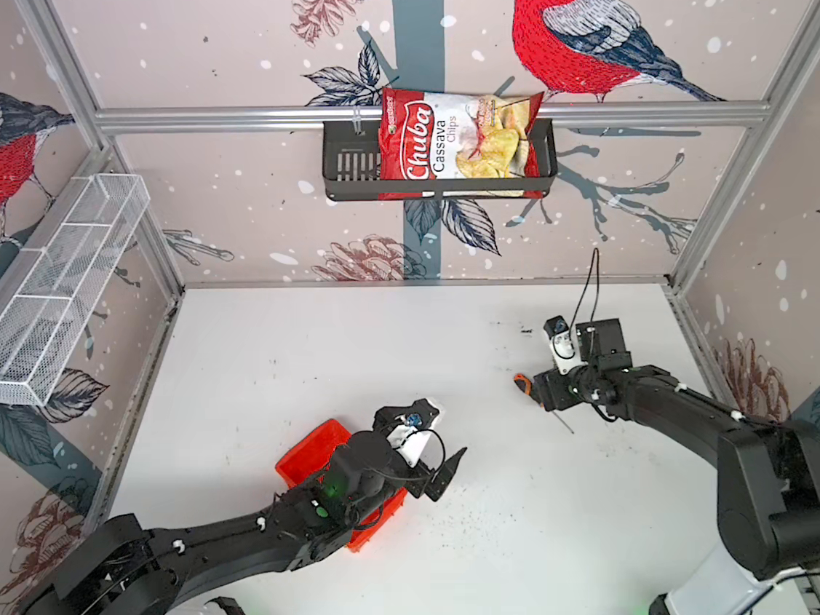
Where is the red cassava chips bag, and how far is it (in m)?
(426, 135), 0.893 m
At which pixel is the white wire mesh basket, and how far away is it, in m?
(18, 362), 0.707 m
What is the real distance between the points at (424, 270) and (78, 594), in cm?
94.6
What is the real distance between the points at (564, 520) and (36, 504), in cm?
84.0
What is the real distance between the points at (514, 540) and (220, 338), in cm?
71.7
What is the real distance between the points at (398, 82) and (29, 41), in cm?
58.2
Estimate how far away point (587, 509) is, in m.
0.898
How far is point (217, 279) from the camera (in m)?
1.263
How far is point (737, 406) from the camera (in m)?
1.071
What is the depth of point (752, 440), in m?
0.494
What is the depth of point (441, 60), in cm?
91.0
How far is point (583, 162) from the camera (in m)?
1.046
